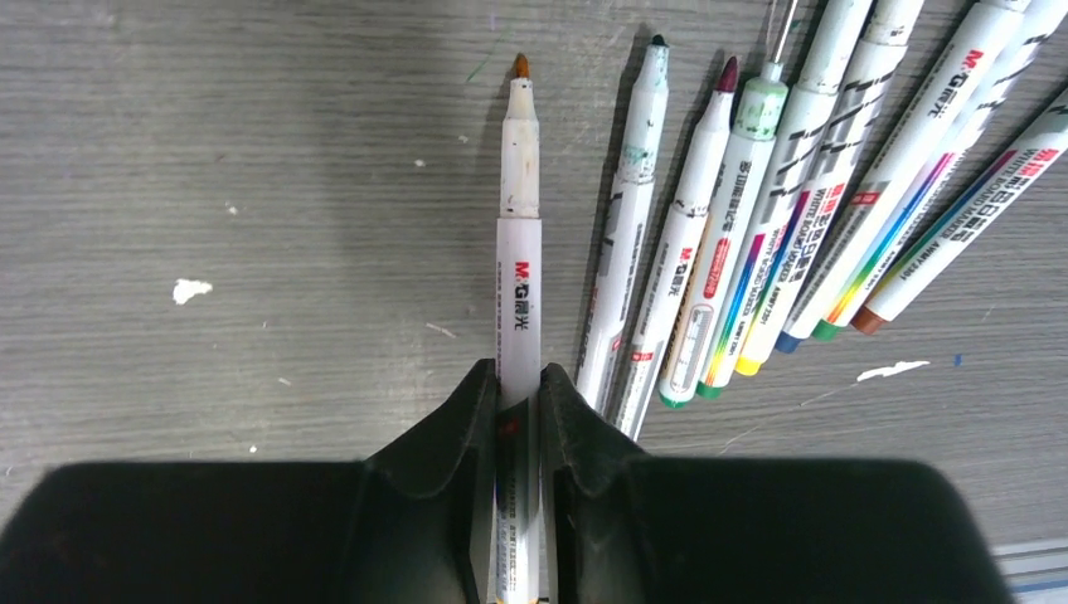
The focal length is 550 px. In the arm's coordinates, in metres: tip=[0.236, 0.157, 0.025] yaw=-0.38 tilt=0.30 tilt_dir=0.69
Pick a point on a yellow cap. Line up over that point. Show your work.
Yellow cap: pixel (747, 368)
Going straight down, the gripper lands at: (516, 374)
Error right in the picture ≈ 0.076 m
Error up in the picture ≈ -0.015 m
Picture right, in the arm's axes = (cos(yaw), sin(yaw)) = (cos(-0.38), sin(-0.38)) = (0.929, -0.371)
Picture up, in the arm's axes = (-sin(yaw), cos(yaw)) = (0.371, 0.929)
Move = error right * picture right + error up * picture up = 0.076 * (0.929, -0.371) + (-0.015) * (0.371, 0.929) = (0.065, -0.042) m
Goal = tip + move = (0.236, 0.157) + (0.065, -0.042) = (0.301, 0.115) m
Distance to move = sqrt(0.065^2 + (-0.042)^2) = 0.077 m
Lined up before moving (within 0.02 m)? 0.077 >= 0.02, so no
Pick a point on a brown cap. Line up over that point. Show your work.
Brown cap: pixel (869, 321)
Going straight down, the gripper lands at: (516, 374)
Error right in the picture ≈ 0.113 m
Error up in the picture ≈ -0.001 m
Picture right, in the arm's axes = (cos(yaw), sin(yaw)) = (cos(-0.38), sin(-0.38)) = (0.929, -0.371)
Picture up, in the arm's axes = (-sin(yaw), cos(yaw)) = (0.371, 0.929)
Move = error right * picture right + error up * picture up = 0.113 * (0.929, -0.371) + (-0.001) * (0.371, 0.929) = (0.105, -0.043) m
Goal = tip + move = (0.236, 0.157) + (0.105, -0.043) = (0.341, 0.114) m
Distance to move = sqrt(0.105^2 + (-0.043)^2) = 0.113 m
Lined up before moving (within 0.02 m)? 0.113 >= 0.02, so no
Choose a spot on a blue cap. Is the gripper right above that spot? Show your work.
Blue cap: pixel (787, 342)
Going straight down, the gripper lands at: (516, 374)
Error right in the picture ≈ 0.087 m
Error up in the picture ≈ -0.006 m, after correcting for the viewing angle (in raw pixels, the point is above the landing spot)
Picture right, in the arm's axes = (cos(yaw), sin(yaw)) = (cos(-0.38), sin(-0.38)) = (0.929, -0.371)
Picture up, in the arm's axes = (-sin(yaw), cos(yaw)) = (0.371, 0.929)
Move = error right * picture right + error up * picture up = 0.087 * (0.929, -0.371) + (-0.006) * (0.371, 0.929) = (0.079, -0.038) m
Goal = tip + move = (0.236, 0.157) + (0.079, -0.038) = (0.315, 0.119) m
Distance to move = sqrt(0.079^2 + (-0.038)^2) = 0.088 m
Lined up (within 0.02 m)? 0.088 >= 0.02, so no
